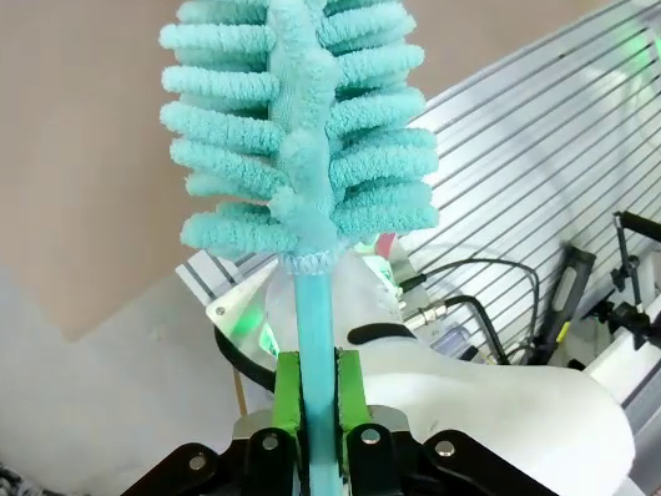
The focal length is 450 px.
Q1. I'd like the distance from the camera to the spot at (x=585, y=187). Roughly is fine.
A1. That's 642 millimetres.

Q2. From this vantage point, how far off is the spot at (x=90, y=436)? Roughly is fine.
A2. Its depth is about 1297 millimetres.

Q3. Estimate the distance between the camera and the spot at (x=168, y=243). Roughly is fine.
A3. About 353 millimetres.

